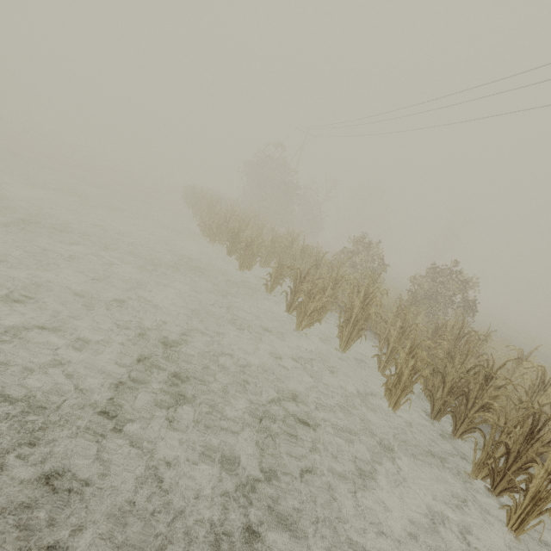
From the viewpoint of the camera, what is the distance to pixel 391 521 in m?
2.91

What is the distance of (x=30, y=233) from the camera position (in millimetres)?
6367

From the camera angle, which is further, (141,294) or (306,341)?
(306,341)

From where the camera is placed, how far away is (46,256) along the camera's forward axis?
5.58 metres

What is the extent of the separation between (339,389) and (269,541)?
297cm

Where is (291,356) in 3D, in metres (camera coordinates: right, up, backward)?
(0.32, -1.62, -5.50)

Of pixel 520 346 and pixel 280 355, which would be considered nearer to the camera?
pixel 280 355

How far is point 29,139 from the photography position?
26.2 metres

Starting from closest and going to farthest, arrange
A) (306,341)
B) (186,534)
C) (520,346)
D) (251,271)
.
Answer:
(186,534)
(306,341)
(251,271)
(520,346)

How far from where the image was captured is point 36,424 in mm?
2482

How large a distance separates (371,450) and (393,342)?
8.37 feet

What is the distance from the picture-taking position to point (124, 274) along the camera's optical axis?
244 inches

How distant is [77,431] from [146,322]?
228cm

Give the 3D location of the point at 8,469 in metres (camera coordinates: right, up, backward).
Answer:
(-2.04, -1.48, -2.10)

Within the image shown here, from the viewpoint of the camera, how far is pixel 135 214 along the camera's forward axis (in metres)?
12.9

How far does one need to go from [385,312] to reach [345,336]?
4834 mm

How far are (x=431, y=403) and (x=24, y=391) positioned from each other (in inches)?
235

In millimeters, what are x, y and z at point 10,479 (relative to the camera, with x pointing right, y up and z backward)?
(-1969, -1521, -2049)

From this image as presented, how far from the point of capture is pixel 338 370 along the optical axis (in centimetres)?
570

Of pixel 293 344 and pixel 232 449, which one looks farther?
pixel 293 344

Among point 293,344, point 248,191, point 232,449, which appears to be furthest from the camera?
point 248,191

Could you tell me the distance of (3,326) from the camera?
3414 millimetres
